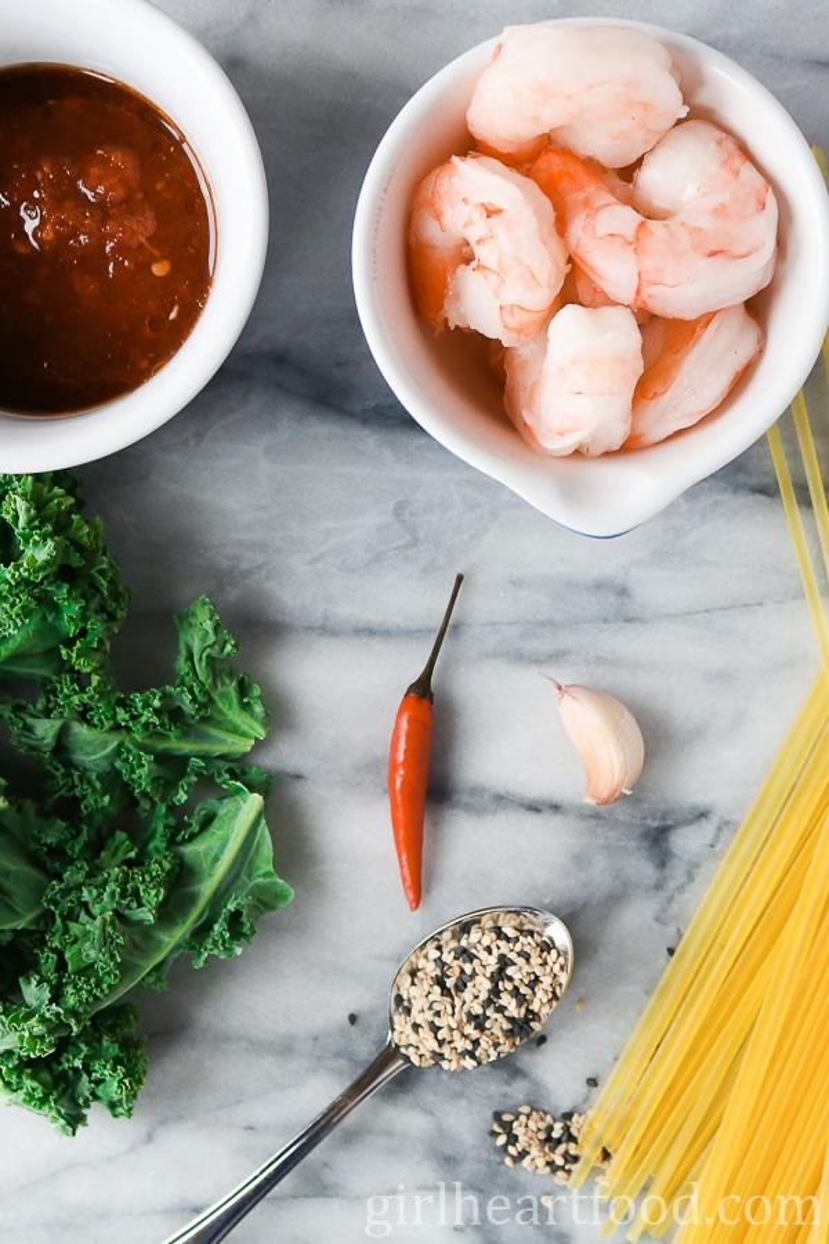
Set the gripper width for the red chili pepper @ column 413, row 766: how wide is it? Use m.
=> 0.008m
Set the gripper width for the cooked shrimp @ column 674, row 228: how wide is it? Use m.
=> 0.035m
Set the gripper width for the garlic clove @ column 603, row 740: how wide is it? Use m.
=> 0.014m
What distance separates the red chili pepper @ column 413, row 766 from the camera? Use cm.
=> 38.2cm
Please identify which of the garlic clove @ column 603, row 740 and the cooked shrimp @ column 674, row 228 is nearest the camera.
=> The cooked shrimp
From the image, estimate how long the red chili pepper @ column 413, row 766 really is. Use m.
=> 0.072m
